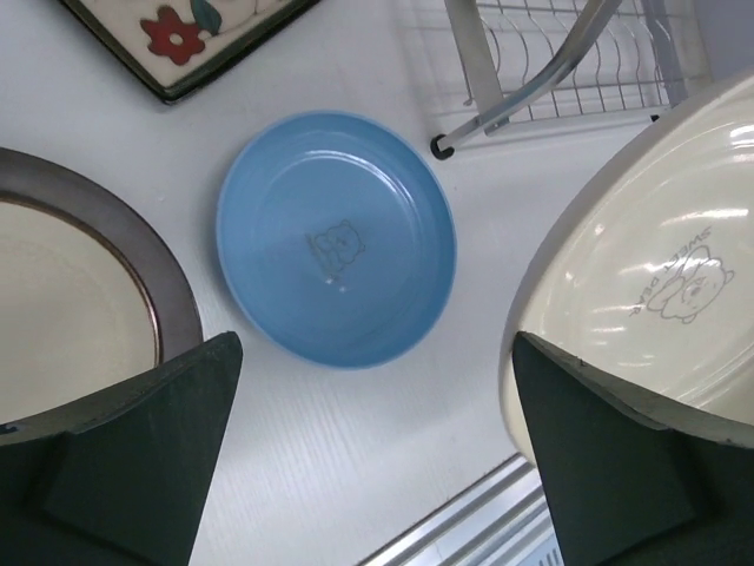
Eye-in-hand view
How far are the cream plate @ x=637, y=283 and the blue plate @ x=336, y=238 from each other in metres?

I get 0.237 meters.

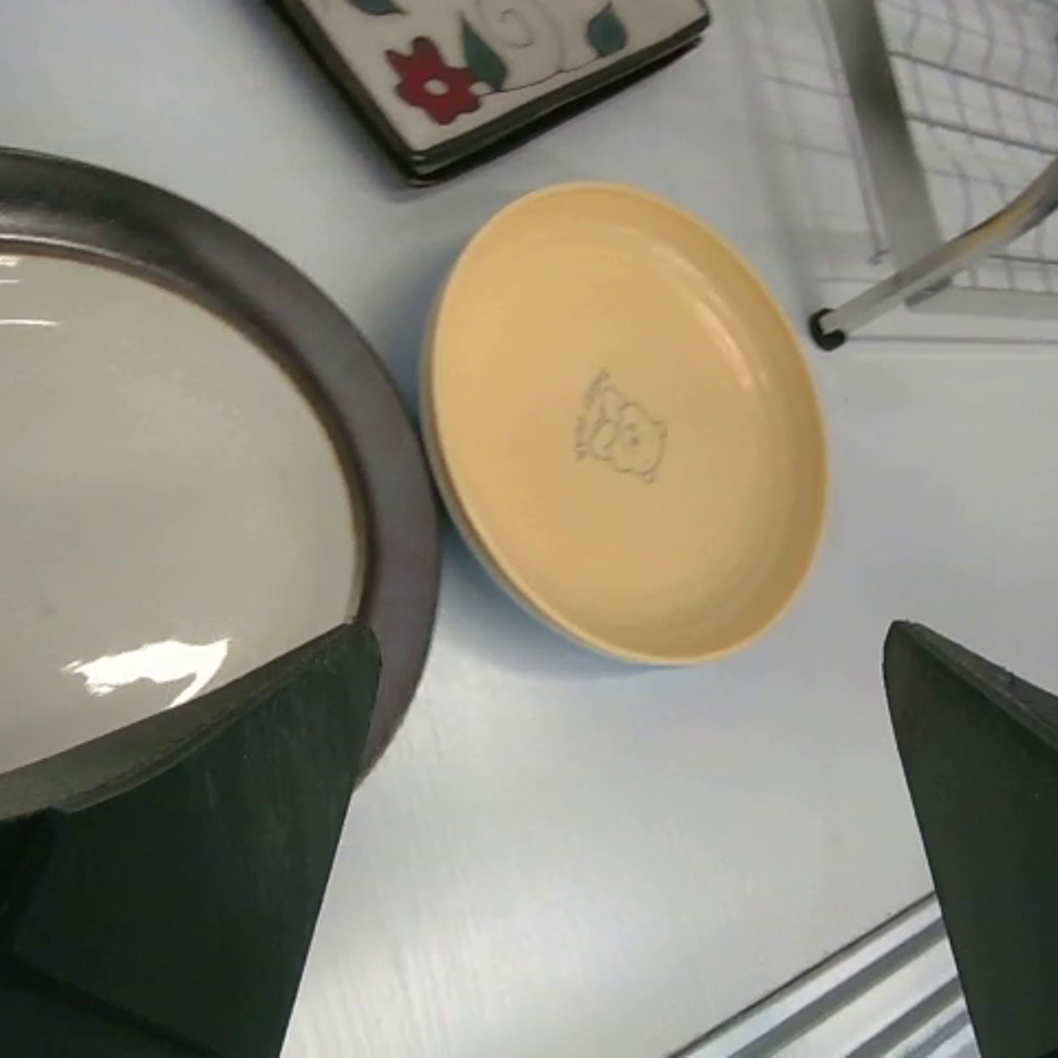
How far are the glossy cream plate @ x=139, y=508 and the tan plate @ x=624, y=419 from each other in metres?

I get 0.185 meters.

